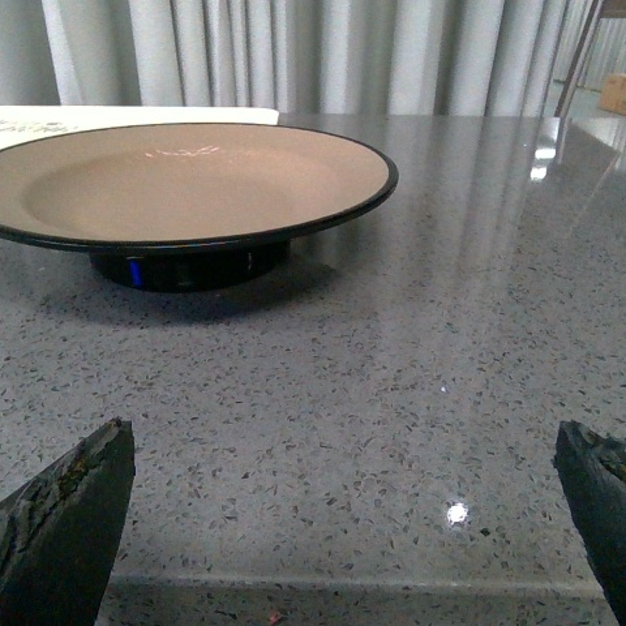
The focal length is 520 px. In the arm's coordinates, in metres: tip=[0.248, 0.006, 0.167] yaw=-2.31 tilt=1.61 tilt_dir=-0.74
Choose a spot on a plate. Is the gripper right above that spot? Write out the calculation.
Plate: at (178, 189)
Where the gripper would land: (331, 593)
Error right in the image ~ -0.083 m
Error up in the image ~ 0.253 m
Image right, in the arm's axes = (cos(yaw), sin(yaw)) = (cos(-2.31), sin(-2.31)) = (-0.674, -0.739)
Image up, in the arm's axes = (-sin(yaw), cos(yaw)) = (0.739, -0.674)
Move = error right * image right + error up * image up = -0.083 * (-0.674, -0.739) + 0.253 * (0.739, -0.674) = (0.243, -0.109) m
Goal = tip + move = (0.248, 0.006) + (0.243, -0.109) = (0.491, -0.103) m
Distance to move = sqrt(0.243**2 + (-0.109)**2) = 0.266 m
Lined up (within 0.02 m)? 0.266 >= 0.02, so no
